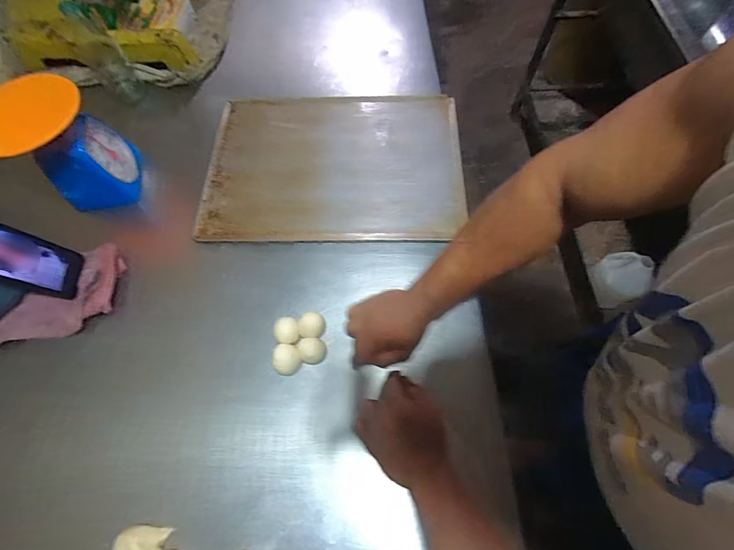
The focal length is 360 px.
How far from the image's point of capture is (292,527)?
1.425 ft

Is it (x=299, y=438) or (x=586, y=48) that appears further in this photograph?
(x=586, y=48)

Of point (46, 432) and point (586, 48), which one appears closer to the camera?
point (46, 432)

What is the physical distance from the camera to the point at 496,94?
5.928 feet

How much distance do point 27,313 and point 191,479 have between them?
361mm

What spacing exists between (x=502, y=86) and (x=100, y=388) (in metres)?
1.995

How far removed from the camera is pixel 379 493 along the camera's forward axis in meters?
0.451

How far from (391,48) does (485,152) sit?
38.45 inches

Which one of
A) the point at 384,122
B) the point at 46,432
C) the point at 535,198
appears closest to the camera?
the point at 535,198

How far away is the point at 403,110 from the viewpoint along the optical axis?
0.698 m

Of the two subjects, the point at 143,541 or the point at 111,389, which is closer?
the point at 143,541

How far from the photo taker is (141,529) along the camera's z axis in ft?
1.386

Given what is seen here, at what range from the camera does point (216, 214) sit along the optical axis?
0.614 meters

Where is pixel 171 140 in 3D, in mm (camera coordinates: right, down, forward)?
(-425, -292, 786)

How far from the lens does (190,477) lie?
46.3cm

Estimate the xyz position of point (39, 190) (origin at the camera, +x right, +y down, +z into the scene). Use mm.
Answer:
(-572, -148, 632)

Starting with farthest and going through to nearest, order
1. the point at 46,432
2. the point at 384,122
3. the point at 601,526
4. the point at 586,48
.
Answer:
the point at 586,48 > the point at 384,122 > the point at 46,432 > the point at 601,526

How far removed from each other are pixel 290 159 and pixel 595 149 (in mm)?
490

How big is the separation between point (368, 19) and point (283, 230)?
602 mm

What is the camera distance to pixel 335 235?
1.933ft

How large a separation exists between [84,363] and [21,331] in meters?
0.116

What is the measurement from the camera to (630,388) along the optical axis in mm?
301

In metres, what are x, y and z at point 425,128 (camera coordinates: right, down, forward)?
(0.111, -0.278, 0.683)
